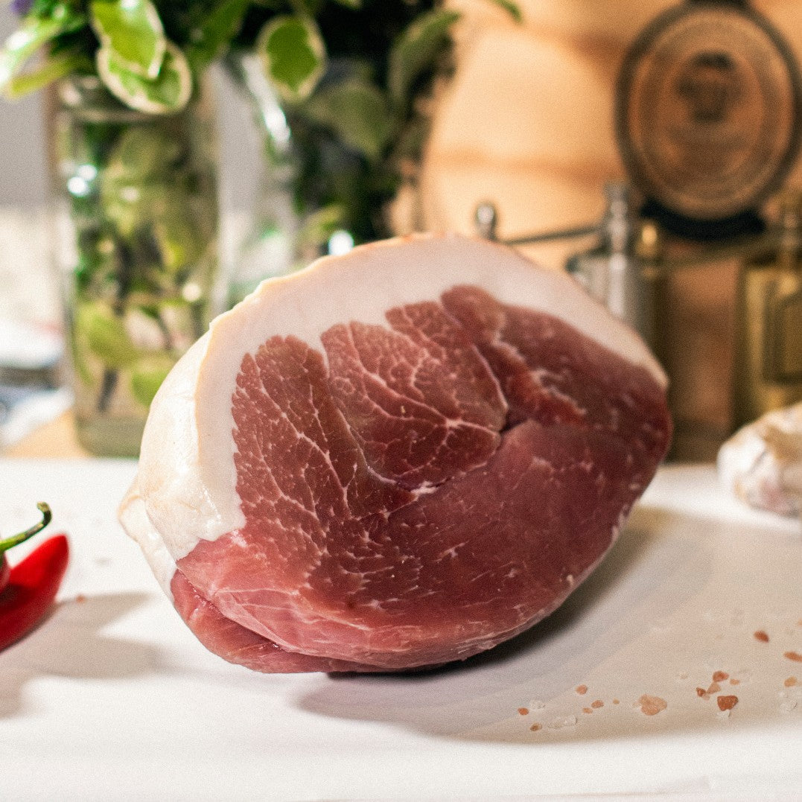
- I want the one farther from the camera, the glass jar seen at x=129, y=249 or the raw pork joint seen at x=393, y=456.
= glass jar
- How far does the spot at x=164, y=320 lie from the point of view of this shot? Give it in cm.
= 71.6
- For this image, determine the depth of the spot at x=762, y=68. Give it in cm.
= 80.3
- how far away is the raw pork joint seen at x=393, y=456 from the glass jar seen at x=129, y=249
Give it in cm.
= 25.8
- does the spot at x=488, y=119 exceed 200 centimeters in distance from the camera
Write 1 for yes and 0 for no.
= 0
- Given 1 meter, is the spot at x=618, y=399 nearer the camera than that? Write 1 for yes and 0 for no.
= 1
